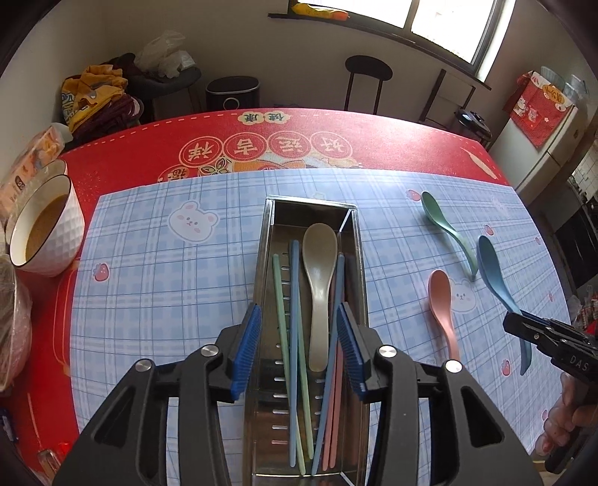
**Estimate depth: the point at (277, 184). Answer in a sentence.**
Relative to the camera, the point at (277, 184) sits at a depth of 0.299 metres.

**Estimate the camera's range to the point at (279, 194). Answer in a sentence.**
Measured from the camera, the point at (279, 194) is 0.291 metres away.

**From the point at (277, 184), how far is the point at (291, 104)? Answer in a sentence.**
In the real scene, the point at (277, 184) and the point at (291, 104) are separated by 0.994 metres, point to point.

